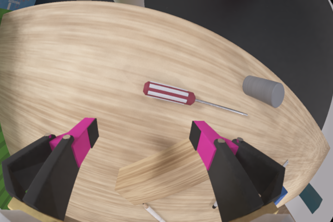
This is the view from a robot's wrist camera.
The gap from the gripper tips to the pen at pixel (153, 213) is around 23.0 cm.
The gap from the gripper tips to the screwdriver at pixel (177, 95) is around 4.9 cm.
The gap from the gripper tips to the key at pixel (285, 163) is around 41.0 cm.
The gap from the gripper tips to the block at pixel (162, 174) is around 6.2 cm.
